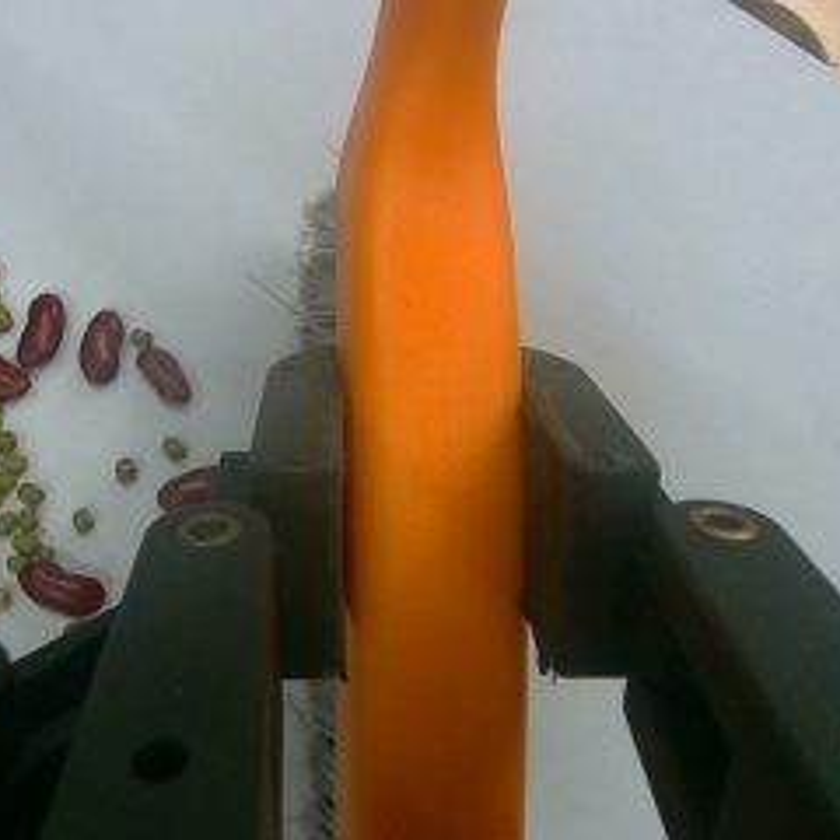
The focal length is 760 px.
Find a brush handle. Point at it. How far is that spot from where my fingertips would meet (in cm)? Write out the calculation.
Where the fingertips would meet: pixel (422, 464), depth ≈ 11.2 cm
Brush handle: pixel (428, 316), depth ≈ 7.9 cm
Ahead = object depth - fingertip depth = 7.9 - 11.2 = -3.3 cm
Right of the fingertips ≈ -0.2 cm
Down from the fingertips ≈ -1.7 cm
Total distance = sqrt(ahead^2 + right^2 + down^2) = sqrt((-3.3)^2 + (-0.2)^2 + (-1.7)^2) = 3.7 cm
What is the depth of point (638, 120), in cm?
21.7
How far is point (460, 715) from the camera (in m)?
0.080
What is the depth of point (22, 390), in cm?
16.3
